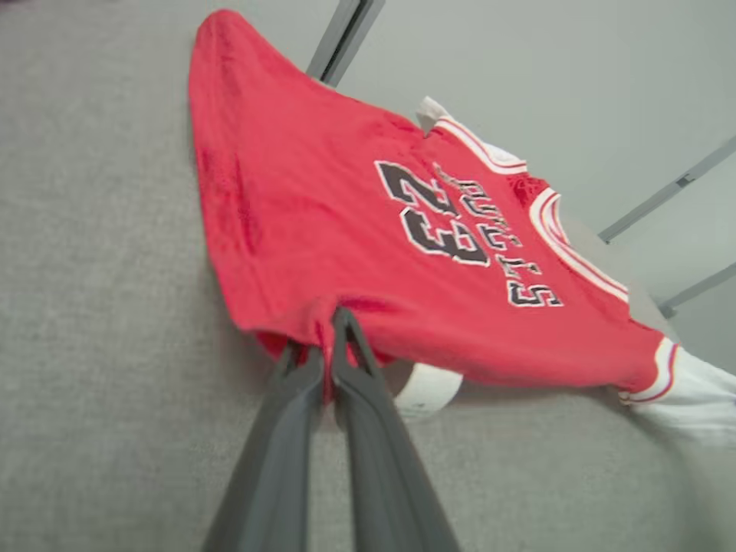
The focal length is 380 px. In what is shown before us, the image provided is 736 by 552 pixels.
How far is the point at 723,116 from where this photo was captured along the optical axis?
92.8cm

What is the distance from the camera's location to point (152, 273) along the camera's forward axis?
0.467 ft

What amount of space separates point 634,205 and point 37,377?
4.491 ft

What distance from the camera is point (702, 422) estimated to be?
29.2 cm

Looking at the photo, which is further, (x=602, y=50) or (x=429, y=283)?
(x=602, y=50)

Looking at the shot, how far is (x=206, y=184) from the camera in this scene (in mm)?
183

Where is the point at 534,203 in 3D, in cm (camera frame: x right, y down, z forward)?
(19.1, -8.3, 44.9)

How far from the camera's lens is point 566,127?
0.89 metres

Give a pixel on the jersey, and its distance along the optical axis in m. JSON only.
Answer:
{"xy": [305, 199], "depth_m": 0.206}

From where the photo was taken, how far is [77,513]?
9.4cm

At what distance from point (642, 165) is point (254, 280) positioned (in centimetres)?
118.0

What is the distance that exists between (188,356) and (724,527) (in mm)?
444

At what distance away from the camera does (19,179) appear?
0.13 metres

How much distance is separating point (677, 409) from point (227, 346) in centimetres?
33.9

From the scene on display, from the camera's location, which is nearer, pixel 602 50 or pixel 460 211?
pixel 460 211

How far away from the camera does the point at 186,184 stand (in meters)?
0.18

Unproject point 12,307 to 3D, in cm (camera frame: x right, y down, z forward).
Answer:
(-11.6, 1.0, 10.9)

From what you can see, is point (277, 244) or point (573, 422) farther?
point (573, 422)
